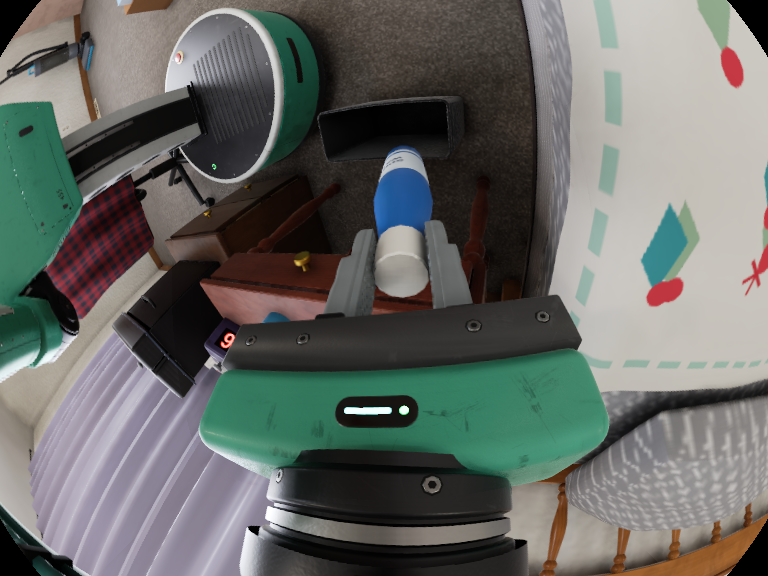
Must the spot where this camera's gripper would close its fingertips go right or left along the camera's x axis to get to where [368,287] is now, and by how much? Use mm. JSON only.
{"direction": "left", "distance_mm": 18}

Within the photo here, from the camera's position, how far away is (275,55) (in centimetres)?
42.2

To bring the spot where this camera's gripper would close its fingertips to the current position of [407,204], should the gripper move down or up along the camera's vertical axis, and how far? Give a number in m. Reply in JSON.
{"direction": "up", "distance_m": 0.024}

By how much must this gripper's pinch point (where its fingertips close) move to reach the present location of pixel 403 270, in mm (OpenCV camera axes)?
(-1, 21, -27)

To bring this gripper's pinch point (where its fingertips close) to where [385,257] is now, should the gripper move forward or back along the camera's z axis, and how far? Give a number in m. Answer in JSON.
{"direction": "back", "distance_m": 0.031}

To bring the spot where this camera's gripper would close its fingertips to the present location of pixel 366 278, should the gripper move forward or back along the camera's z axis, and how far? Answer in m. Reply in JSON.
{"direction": "back", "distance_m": 0.037}

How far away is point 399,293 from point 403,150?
0.691 feet

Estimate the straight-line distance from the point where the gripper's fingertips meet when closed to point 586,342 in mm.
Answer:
182

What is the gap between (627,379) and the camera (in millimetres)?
181

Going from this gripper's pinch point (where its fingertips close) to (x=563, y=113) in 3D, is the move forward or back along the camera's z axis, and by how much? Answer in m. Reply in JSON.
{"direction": "forward", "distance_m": 0.036}

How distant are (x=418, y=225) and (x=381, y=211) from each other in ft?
0.103

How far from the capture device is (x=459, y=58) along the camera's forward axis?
512mm

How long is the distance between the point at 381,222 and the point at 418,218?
2.4 centimetres

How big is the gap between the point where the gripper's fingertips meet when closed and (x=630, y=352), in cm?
22.5

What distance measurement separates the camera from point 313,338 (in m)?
0.079

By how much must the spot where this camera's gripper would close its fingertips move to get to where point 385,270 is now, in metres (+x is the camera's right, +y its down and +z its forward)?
(-0.010, 0.021, -0.026)

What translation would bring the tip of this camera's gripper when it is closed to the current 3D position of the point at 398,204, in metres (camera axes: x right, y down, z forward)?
(-0.001, -0.024, 0.007)

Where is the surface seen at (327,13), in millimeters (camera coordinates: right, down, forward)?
(-169, -823, 496)

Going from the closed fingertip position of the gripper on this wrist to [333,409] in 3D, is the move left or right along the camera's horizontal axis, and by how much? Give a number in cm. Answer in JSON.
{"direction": "left", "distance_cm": 2.2}

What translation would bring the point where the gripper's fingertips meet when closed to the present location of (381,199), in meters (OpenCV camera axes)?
(-0.012, -0.034, 0.025)
